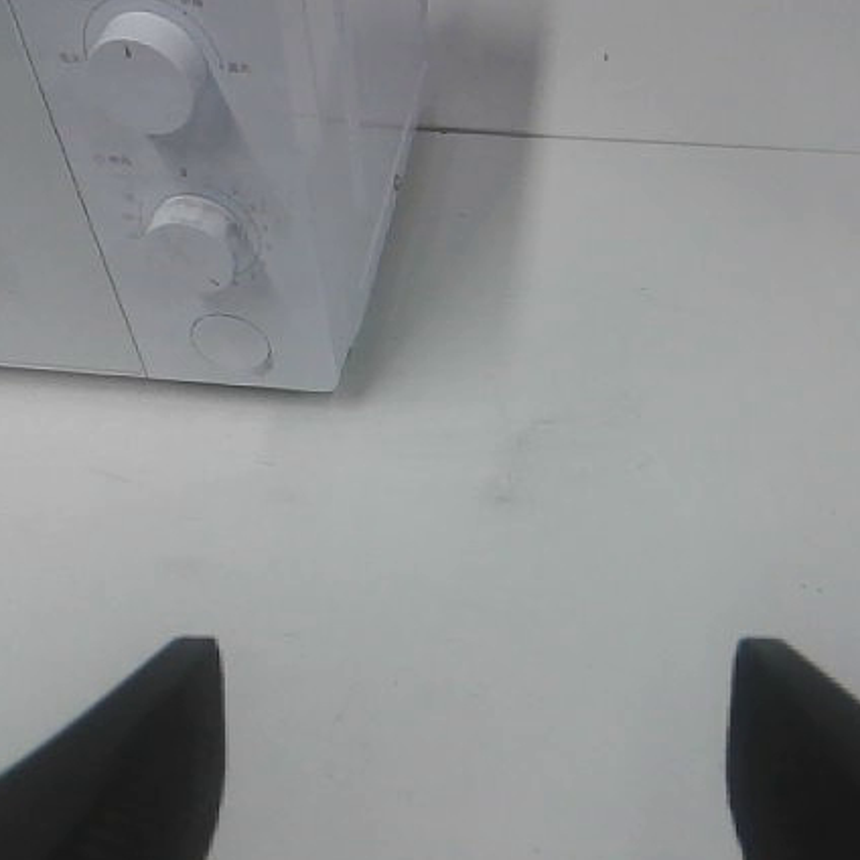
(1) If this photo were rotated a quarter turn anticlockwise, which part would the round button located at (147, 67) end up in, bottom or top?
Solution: bottom
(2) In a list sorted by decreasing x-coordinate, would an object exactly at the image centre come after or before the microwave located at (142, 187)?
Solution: before
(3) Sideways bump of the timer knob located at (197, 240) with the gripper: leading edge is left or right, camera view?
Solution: left
